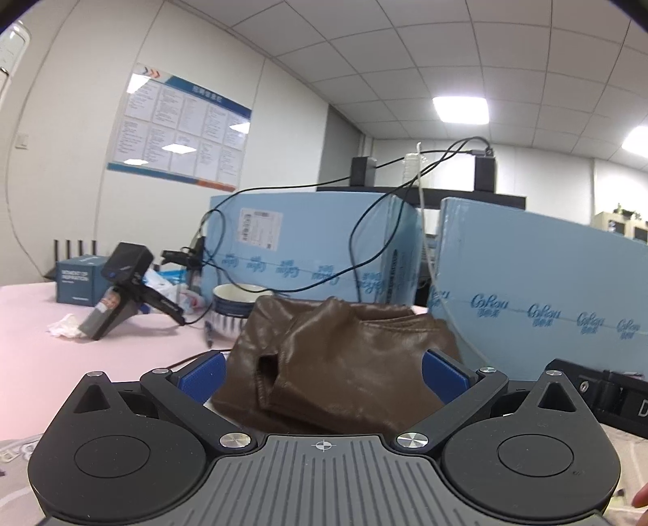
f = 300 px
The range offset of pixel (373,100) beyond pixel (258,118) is 0.6 m.
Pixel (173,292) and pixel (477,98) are 3.2 m apart.
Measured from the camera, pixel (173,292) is 0.6 m away.
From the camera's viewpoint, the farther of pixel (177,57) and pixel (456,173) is pixel (456,173).
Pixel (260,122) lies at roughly 2.5 m from the camera.
